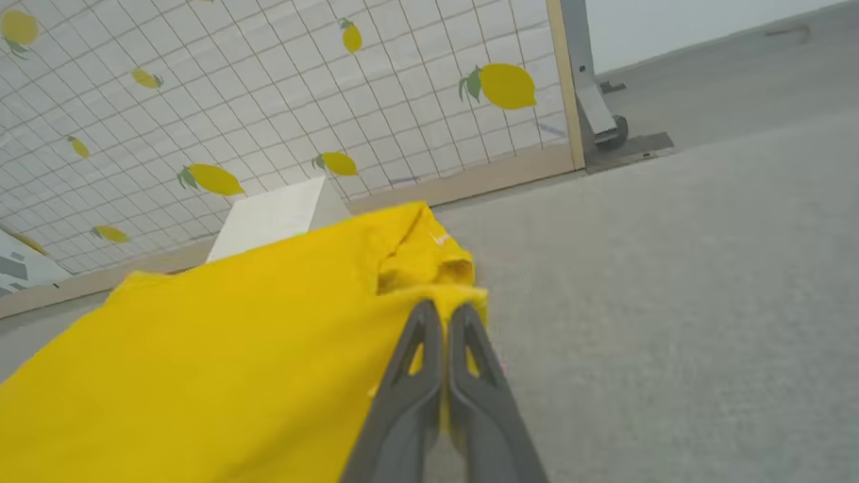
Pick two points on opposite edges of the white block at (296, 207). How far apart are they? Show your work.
Actual span ≈ 24.6 cm
Opposite edges: (220, 231), (341, 194)
Apparent span = √((341 - 220)² + (231 - 194)²) = 127 px
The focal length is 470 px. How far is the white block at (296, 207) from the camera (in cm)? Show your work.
Depth = focal length · actual span / apparent span = 470 · 24.6 / 127 = 91.0 cm
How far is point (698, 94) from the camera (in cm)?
84.2
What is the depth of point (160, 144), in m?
0.856
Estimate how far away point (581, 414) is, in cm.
21.0
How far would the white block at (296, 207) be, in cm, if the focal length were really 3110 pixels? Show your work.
Depth = focal length · actual span / apparent span = 3110 · 24.6 / 127 = 602.4 cm
